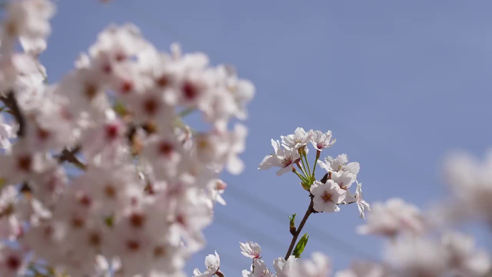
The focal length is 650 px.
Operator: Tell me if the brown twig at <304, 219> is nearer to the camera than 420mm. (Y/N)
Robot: N
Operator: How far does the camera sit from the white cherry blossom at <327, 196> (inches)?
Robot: It's about 23.1in away.
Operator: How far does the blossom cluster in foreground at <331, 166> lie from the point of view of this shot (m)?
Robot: 0.614m or so.
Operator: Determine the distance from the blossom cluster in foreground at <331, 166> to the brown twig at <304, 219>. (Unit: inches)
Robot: About 2.6in apart.
